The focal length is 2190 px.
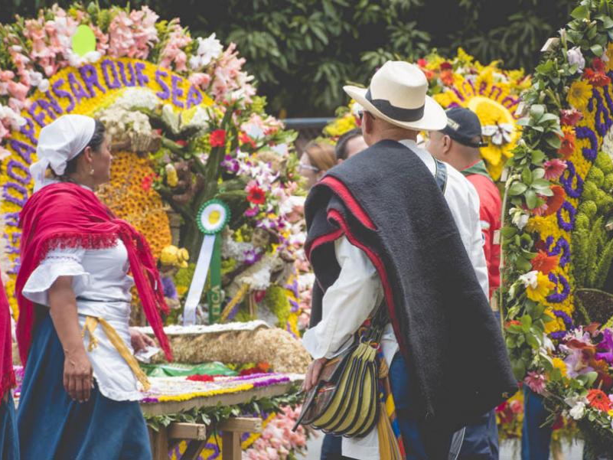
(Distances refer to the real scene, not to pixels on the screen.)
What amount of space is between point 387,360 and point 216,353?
506cm

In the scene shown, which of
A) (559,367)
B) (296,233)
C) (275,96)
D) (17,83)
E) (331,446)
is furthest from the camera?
(275,96)

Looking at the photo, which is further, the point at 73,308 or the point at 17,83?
the point at 17,83

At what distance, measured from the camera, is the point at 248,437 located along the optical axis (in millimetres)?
12361

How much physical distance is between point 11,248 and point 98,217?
2847 mm

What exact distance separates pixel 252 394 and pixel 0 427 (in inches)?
151

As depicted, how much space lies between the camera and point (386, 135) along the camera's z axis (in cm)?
752

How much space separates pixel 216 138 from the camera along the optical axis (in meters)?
12.9

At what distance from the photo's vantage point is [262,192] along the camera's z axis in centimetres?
1295

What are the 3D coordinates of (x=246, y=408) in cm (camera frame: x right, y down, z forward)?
(-31, 91, 1116)

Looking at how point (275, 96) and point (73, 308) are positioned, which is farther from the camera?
point (275, 96)

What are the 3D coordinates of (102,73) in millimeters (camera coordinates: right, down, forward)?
(-1175, -901, 12615)

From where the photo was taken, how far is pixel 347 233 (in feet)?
22.7

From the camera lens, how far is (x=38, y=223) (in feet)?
27.7

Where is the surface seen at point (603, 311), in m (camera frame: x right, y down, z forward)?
(1.30, 0.35, 9.53)

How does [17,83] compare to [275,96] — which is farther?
[275,96]

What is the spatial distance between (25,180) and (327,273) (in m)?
4.55

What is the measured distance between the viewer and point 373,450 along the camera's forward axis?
709cm

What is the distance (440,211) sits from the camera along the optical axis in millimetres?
7096

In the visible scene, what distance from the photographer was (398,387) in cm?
710

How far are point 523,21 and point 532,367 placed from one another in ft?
50.6

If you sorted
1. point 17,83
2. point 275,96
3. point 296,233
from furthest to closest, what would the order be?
point 275,96
point 296,233
point 17,83

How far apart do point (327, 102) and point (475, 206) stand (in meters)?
16.8
